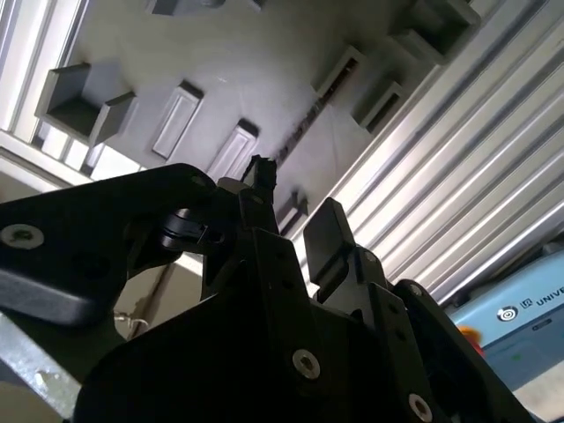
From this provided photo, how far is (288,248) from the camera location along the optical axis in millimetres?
92

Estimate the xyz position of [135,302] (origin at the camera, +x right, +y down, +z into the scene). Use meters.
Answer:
(-0.201, 0.127, 0.478)

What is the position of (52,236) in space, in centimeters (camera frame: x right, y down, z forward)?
(-4.5, 0.5, 6.7)

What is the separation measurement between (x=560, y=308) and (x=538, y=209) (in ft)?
0.303

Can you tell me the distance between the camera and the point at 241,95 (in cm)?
24.4

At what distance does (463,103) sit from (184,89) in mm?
199

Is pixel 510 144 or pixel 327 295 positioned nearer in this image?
pixel 327 295

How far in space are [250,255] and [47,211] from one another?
0.045 metres

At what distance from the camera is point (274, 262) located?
0.084 metres

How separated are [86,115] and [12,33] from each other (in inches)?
2.84

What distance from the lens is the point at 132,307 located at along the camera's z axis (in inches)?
18.82

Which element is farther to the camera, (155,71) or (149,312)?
(149,312)

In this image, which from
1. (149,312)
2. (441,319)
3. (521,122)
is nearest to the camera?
(441,319)

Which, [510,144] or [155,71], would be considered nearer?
[155,71]

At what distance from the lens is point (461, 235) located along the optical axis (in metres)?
0.306

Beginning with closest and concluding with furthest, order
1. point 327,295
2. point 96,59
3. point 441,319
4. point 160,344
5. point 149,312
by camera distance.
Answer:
point 160,344
point 441,319
point 327,295
point 96,59
point 149,312

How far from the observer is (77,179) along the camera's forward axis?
286 mm

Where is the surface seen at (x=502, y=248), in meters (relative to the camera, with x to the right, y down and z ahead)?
(0.200, 0.034, 0.311)

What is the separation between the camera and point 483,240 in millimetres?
307

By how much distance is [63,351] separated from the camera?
0.192 ft

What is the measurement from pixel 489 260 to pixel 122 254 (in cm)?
33.4

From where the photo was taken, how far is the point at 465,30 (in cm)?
19.5

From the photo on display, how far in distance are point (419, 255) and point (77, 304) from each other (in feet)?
0.994
